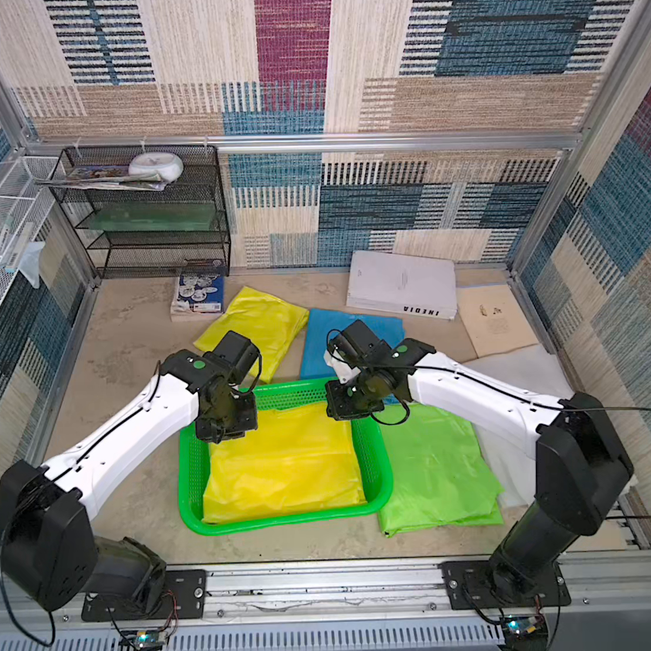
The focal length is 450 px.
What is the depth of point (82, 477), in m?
0.439
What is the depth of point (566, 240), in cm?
105.5
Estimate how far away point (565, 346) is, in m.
1.072
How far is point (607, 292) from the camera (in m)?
0.927
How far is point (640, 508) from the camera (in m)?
0.853
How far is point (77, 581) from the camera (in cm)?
44.3
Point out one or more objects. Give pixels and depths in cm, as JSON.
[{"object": "beige paper booklet", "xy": [494, 319], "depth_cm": 111.9}, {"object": "white flat box", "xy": [417, 286], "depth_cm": 114.7}, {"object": "white round object on shelf", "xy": [169, 166], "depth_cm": 89.7}, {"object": "magazines on shelf", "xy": [98, 177], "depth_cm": 94.3}, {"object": "black wire mesh shelf", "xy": [182, 226], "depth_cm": 95.6}]
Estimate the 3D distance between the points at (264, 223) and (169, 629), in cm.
86.6
